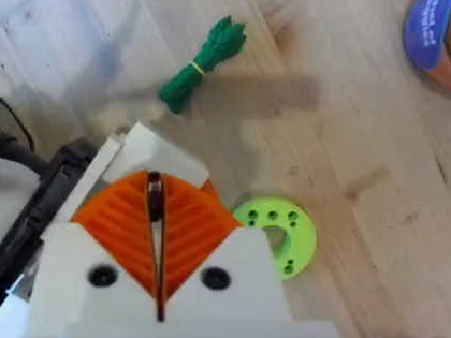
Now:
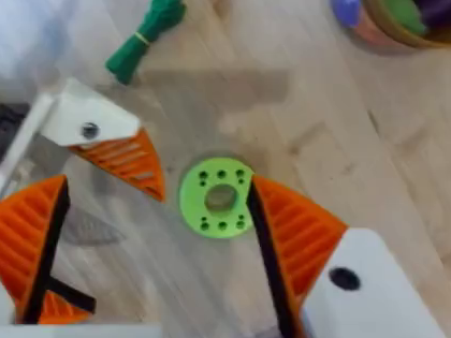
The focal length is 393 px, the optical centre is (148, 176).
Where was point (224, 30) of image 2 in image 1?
[286, 64]
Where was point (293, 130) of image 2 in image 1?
[352, 173]
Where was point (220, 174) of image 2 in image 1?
[271, 215]
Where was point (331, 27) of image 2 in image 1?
[402, 67]
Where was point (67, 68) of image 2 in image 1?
[118, 93]
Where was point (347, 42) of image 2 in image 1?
[418, 84]
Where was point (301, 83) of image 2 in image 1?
[364, 124]
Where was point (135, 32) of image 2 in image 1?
[192, 62]
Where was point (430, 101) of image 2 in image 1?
out of view
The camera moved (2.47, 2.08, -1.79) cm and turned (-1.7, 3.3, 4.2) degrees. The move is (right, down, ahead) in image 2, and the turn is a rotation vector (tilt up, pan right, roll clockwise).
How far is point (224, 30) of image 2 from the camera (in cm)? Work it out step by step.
Same point in image 1: (286, 64)
Lens distortion: small
Corrected for the turn = (286, 64) rotated by (1.7, -3.3, -4.2) degrees = (253, 44)
Shift in x = 253 − 224 = 29 px
Pixels from centre = 253 − 148 = 105 px
Depth = (focal length × move right − pixels from centre × move ahead) ÷ shift = (393 × 2.47 − 105 × (-1.79)) ÷ 29 = (970.71 − (-187.95)) ÷ 29 = 1158.66 ÷ 29 = 40.0 cm
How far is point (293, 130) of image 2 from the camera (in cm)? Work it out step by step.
Same point in image 1: (352, 173)
Lens distortion: small
Corrected for the turn = (352, 173) rotated by (1.7, -3.3, -4.2) degrees = (323, 148)
Shift in x = 323 − 293 = 30 px
Pixels from centre = 323 − 148 = 175 px
Depth = (focal length × move right − pixels from centre × move ahead) ÷ shift = (393 × 2.47 − 175 × (-1.79)) ÷ 30 = (970.71 − (-313.25)) ÷ 30 = 1283.96 ÷ 30 = 42.8 cm
